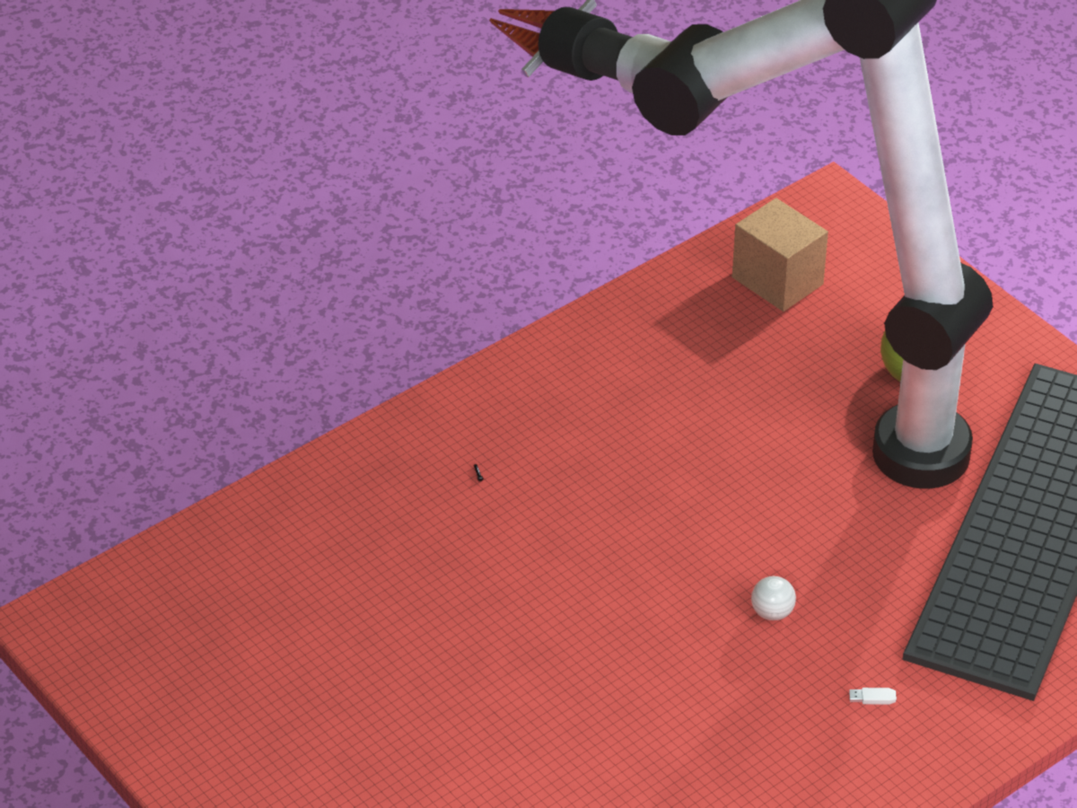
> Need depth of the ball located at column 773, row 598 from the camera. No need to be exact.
2.9m.
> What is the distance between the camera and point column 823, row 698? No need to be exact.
2.9m.
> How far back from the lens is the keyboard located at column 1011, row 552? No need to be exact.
3.0m.
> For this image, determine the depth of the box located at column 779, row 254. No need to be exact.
3.2m.
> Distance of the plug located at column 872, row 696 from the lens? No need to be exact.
2.9m.
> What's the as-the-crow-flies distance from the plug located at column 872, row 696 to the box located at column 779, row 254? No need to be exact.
0.6m.
